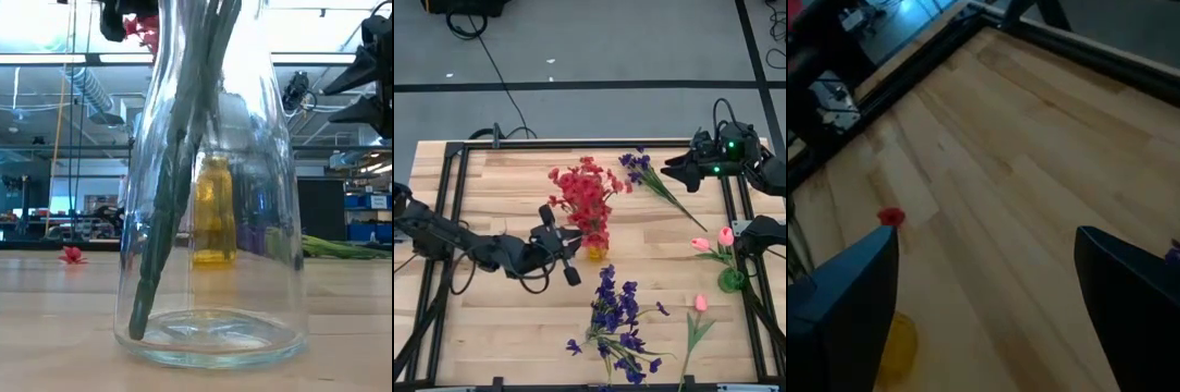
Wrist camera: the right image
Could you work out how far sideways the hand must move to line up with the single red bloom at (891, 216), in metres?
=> left by 0.091m
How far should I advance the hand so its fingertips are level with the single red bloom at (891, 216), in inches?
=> 14.5in
